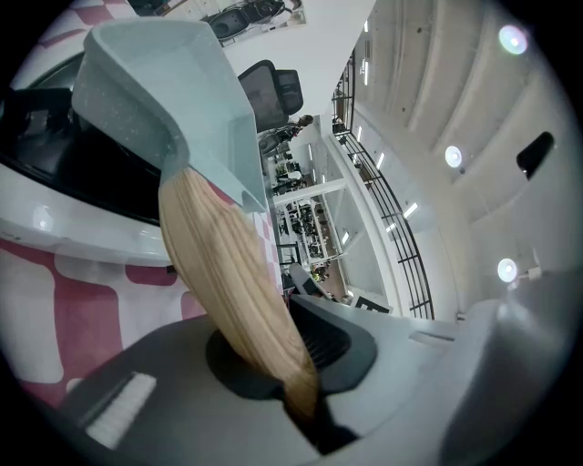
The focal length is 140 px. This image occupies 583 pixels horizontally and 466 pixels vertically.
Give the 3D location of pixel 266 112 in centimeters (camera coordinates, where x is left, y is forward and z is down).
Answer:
(15.9, 83.4, -89.3)

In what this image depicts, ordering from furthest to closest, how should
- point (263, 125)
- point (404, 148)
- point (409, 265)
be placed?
1. point (404, 148)
2. point (409, 265)
3. point (263, 125)

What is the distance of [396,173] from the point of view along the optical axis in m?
4.76

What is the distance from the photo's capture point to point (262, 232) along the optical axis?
534mm

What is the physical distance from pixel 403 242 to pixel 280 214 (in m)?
3.81

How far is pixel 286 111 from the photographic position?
86.5 centimetres

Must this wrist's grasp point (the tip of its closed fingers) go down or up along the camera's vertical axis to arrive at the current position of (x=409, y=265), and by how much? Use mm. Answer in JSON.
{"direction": "down", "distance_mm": 841}

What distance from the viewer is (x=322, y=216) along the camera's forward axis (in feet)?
14.13

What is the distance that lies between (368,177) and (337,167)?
1.10 metres

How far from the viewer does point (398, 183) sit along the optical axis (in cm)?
490.4

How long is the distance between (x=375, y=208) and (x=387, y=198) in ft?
2.84

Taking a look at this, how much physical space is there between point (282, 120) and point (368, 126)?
714.9 cm

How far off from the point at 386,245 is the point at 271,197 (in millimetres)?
3514

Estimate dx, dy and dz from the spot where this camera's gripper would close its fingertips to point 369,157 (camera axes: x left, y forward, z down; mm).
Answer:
(-2841, 3933, -2649)

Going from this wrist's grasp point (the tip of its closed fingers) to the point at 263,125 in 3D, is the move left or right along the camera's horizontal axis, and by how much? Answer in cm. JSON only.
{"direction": "left", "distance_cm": 19.7}

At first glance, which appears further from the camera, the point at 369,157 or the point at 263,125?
the point at 369,157

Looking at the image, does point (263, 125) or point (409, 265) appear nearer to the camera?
point (263, 125)

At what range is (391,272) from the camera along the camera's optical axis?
276.2 cm

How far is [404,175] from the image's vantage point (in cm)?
434.6

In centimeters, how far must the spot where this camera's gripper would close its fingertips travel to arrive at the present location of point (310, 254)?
366.6

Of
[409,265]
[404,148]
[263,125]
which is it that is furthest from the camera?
[404,148]

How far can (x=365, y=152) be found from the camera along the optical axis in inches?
162.78

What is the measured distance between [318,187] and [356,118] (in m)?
5.69

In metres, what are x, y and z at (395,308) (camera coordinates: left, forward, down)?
(-2.569, 2.509, 1.858)

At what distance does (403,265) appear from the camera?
2.89 metres

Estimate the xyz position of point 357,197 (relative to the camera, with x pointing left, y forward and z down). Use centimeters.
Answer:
(-195.1, 354.5, -93.1)

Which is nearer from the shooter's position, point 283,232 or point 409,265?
point 409,265
